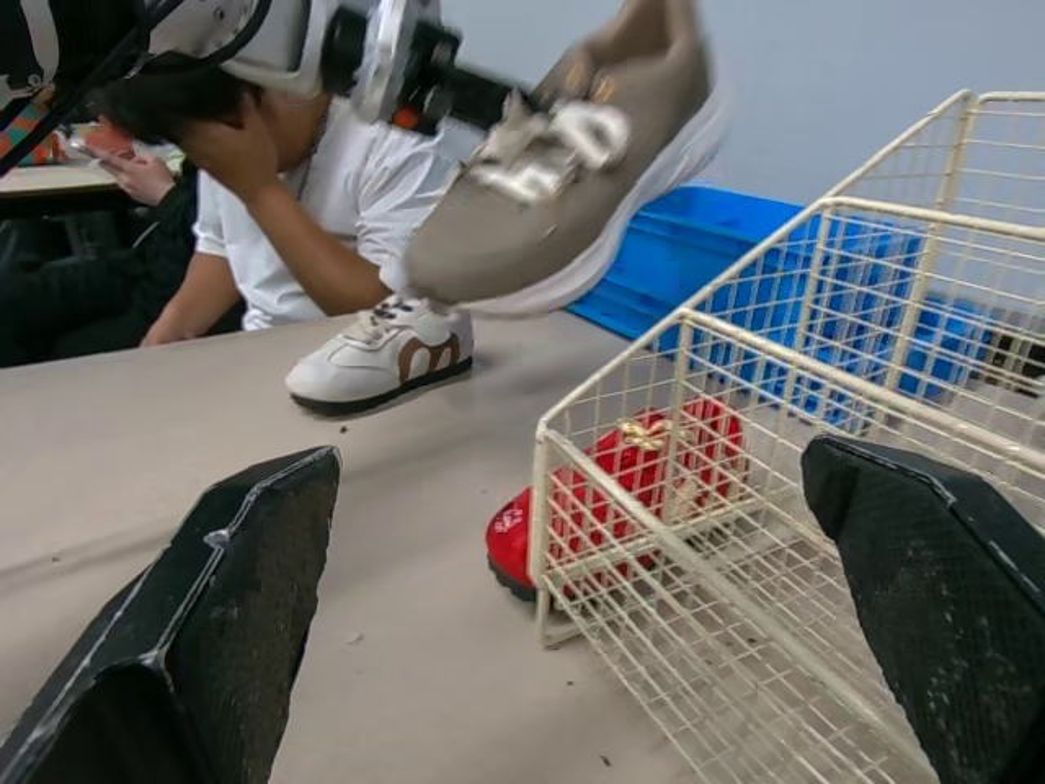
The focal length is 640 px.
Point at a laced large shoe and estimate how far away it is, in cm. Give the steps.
Location: (524, 232)
Opposite edges: (448, 303), (703, 31)
Span in the image = sqrt((703 - 448)^2 + (303 - 31)^2) = 373 px
Physical span: about 17.6 cm
Distance = focal length * physical span / span in the image = 640 * 17.6 / 373 = 30.2 cm
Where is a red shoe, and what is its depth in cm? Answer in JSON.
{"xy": [629, 453], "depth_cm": 29.8}
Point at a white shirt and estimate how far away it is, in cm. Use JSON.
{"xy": [376, 180], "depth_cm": 81.8}
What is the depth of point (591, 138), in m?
0.299
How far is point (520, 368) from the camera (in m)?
0.556
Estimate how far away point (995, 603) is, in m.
0.063
